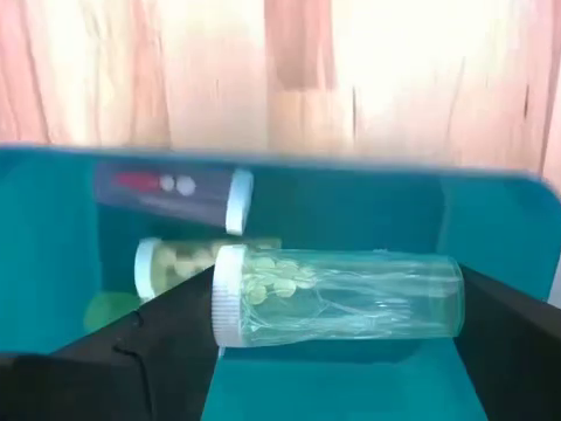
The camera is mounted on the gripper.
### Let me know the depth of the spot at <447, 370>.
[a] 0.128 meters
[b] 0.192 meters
[b] 0.192 meters

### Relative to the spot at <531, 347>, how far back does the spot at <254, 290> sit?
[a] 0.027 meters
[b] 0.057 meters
[a] 0.027 meters

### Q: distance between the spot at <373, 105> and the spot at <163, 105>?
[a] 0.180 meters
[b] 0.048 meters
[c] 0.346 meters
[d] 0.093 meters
[d] 0.093 meters

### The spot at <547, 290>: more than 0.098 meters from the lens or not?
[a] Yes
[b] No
[a] Yes

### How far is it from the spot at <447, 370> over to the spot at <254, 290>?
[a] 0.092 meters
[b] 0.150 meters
[b] 0.150 meters

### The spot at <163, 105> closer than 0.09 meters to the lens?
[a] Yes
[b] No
[b] No

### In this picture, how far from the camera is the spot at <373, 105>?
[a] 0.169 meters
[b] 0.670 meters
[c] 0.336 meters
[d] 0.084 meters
[a] 0.169 meters

